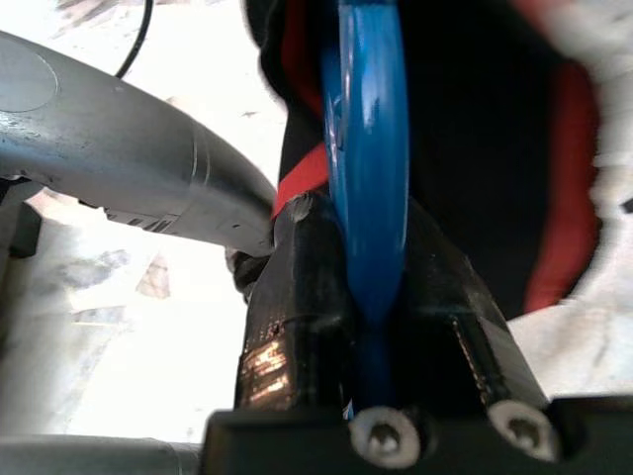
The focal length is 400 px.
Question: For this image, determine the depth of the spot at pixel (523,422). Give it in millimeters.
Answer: 61 mm

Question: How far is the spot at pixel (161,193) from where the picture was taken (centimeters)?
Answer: 27 cm

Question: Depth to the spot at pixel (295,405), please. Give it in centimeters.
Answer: 7 cm

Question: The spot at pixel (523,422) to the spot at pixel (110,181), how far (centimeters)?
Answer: 25 cm

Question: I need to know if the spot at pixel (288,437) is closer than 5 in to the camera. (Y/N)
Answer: Y

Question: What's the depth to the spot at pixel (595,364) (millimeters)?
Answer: 649 mm

